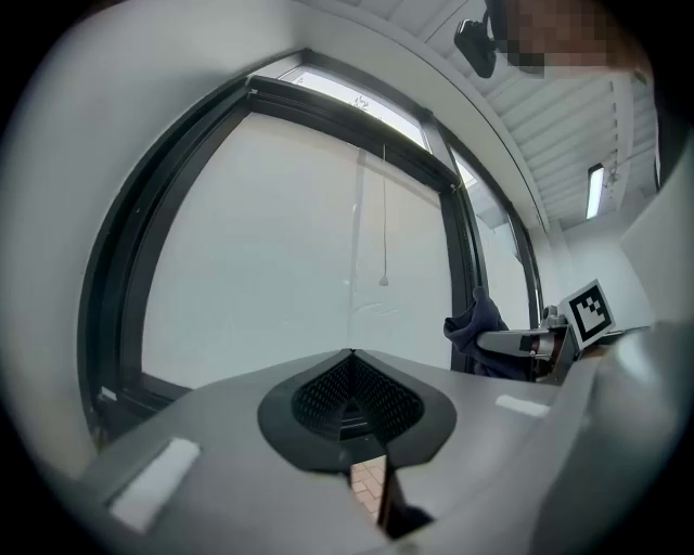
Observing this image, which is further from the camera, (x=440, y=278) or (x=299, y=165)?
(x=440, y=278)

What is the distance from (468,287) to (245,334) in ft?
1.991

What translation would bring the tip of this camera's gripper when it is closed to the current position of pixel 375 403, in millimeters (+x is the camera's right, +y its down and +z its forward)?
(8, 20, -31)

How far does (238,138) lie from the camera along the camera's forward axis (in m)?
0.308

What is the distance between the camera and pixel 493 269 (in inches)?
31.72

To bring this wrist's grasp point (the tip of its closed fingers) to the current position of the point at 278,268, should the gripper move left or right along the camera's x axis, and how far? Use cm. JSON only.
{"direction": "left", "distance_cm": 14.1}

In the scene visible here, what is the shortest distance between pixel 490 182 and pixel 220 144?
7.081ft

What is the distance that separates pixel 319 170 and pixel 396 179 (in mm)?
286

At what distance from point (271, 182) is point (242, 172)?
7.5cm

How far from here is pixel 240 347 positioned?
0.240 m

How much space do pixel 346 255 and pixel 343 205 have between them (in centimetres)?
13.5

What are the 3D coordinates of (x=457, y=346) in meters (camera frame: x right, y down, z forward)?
(0.154, 0.102, 0.197)

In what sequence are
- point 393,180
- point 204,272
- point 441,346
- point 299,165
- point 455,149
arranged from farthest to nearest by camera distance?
1. point 455,149
2. point 393,180
3. point 441,346
4. point 299,165
5. point 204,272

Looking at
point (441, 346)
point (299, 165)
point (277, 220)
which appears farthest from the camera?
point (441, 346)

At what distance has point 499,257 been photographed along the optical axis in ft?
2.999

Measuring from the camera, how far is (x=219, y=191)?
0.272 m

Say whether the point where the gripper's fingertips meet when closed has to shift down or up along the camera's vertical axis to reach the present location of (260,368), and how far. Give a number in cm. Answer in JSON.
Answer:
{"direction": "down", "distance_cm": 11.1}

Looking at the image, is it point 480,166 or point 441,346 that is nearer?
point 441,346

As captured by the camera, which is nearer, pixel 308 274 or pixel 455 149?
pixel 308 274

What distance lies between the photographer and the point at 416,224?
507mm

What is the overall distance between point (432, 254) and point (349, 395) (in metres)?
0.517

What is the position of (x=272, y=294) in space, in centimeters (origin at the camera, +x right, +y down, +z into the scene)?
(-13.8, 3.6, 28.4)

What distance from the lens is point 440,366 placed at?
1.383 feet

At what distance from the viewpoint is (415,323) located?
0.412 m

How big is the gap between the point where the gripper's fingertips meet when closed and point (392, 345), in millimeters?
297

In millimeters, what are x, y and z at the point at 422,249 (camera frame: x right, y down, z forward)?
(234, -79, 489)

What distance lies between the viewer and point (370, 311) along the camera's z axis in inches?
14.22
